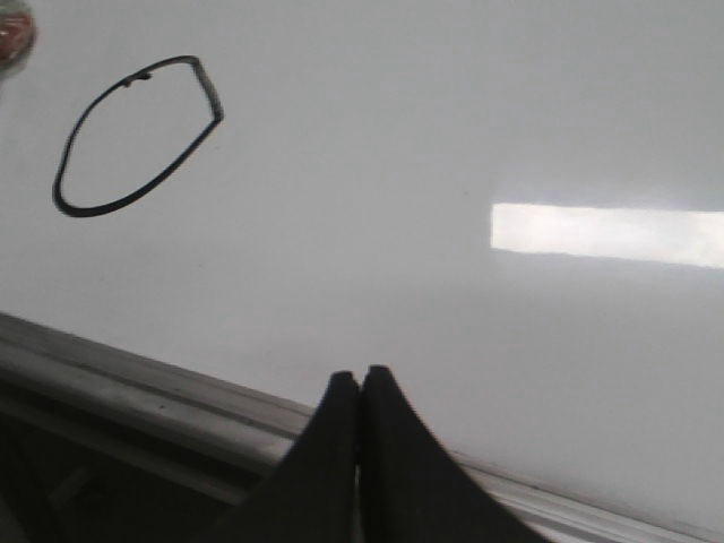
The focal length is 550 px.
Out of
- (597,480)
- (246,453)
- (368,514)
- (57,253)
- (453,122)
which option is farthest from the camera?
(57,253)

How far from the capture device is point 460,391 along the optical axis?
17.7 cm

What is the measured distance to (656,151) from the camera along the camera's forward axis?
7.43 inches

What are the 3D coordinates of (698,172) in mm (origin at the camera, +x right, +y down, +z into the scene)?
(108, -28, 182)

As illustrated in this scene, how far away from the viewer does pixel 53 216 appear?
25.8cm

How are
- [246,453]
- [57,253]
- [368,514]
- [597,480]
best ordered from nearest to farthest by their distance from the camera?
[368,514] < [597,480] < [246,453] < [57,253]

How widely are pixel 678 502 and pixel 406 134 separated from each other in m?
0.150

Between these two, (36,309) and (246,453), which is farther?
(36,309)

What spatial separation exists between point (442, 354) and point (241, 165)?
0.120 meters

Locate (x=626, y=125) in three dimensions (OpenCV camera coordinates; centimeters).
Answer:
(9.1, -4.7, 19.5)

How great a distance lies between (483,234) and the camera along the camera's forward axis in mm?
195

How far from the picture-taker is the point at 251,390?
19.6 cm

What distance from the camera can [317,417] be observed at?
0.090 m

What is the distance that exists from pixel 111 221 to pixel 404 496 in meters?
0.219

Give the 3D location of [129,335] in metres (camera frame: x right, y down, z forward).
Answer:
(-0.094, 0.030, 0.221)

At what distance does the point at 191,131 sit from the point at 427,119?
0.109 metres

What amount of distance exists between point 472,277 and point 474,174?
0.040 meters

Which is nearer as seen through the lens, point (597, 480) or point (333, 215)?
point (597, 480)

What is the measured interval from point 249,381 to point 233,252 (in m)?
0.054

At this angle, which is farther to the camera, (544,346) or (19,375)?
(19,375)

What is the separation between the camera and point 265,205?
0.227 m

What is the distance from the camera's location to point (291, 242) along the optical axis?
21.7 cm

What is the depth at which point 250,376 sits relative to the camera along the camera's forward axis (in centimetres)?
19.9
